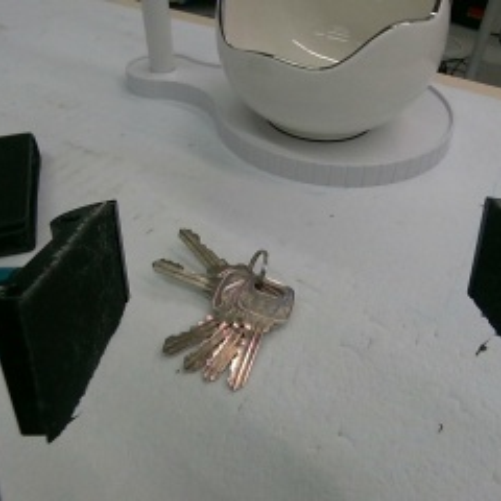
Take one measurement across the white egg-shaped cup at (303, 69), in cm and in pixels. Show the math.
Real size ≈ 12.0 cm
Edges: (224, 69), (437, 69)
Size in pixels = 437 - 224 = 213 px
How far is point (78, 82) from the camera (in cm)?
37.4
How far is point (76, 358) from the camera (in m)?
0.084
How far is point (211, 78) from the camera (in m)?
0.352
